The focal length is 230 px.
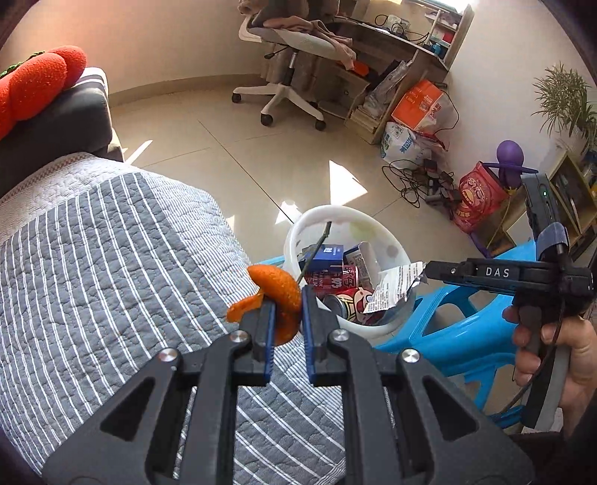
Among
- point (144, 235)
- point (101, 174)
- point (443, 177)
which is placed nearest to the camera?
point (144, 235)

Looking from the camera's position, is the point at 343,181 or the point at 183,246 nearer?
the point at 183,246

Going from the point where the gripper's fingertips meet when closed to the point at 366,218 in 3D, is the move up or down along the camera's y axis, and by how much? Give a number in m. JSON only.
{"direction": "up", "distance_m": 0.060}

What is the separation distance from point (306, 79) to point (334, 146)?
682mm

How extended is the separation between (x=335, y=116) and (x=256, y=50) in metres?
0.781

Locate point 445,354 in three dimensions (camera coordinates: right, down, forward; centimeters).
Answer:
(27.0, 20.4, 28.5)

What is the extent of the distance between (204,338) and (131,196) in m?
0.226

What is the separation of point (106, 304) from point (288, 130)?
1.107m

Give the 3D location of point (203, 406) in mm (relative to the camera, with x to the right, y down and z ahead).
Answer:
(-21, 42, 42)

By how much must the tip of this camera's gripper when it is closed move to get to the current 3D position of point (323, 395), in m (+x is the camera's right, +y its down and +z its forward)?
(0.037, 0.132, 0.064)

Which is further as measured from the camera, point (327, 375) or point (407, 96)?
point (407, 96)

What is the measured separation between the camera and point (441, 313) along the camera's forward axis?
2.099ft

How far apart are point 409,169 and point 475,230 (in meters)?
0.542

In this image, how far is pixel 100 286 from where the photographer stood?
195 millimetres

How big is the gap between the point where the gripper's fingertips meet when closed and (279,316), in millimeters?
30

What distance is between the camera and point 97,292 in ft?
0.623

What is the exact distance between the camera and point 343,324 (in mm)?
208

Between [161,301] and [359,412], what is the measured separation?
23.2 cm

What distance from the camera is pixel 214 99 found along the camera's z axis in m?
1.151

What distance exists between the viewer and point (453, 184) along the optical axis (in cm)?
106.3

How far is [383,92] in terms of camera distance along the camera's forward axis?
103.5cm

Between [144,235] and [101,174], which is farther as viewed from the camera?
[101,174]

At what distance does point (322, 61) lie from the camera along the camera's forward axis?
1.248 meters

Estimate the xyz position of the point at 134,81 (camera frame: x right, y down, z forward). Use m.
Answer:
(-0.939, -0.934, 0.924)

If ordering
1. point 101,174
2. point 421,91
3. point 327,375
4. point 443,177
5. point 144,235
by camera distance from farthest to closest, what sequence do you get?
point 443,177 → point 421,91 → point 101,174 → point 144,235 → point 327,375

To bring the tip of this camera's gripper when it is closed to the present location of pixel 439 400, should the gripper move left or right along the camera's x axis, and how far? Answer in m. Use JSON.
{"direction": "right", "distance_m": 0.044}

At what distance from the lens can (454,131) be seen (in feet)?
3.248
